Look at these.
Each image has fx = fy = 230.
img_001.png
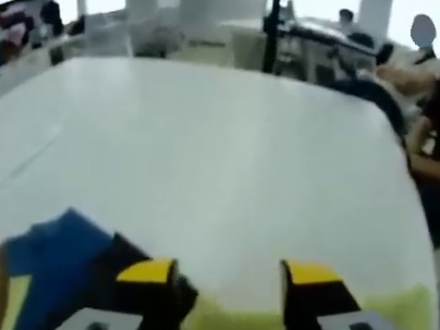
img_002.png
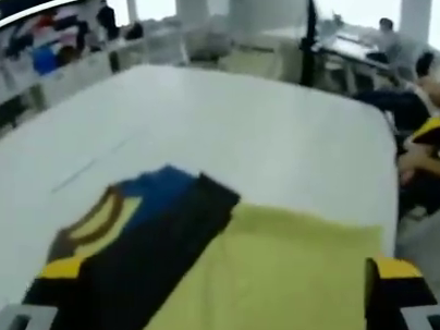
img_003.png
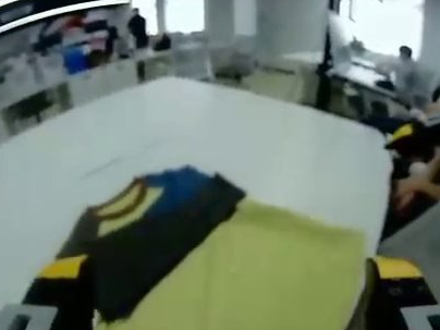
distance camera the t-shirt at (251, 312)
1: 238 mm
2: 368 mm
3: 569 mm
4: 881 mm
1
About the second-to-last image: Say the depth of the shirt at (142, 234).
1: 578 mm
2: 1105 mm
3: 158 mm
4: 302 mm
4
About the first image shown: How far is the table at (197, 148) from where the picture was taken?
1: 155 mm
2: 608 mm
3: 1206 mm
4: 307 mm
4
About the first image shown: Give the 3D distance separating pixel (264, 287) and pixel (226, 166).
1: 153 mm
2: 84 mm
1
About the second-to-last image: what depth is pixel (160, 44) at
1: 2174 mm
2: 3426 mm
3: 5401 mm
1
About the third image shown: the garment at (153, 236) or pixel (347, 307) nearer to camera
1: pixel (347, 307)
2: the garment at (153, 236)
1
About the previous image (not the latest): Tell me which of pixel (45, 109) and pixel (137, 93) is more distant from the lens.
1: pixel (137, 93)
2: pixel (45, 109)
2
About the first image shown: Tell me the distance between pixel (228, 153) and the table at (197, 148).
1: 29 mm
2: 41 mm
2
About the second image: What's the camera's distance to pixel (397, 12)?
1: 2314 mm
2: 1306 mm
1
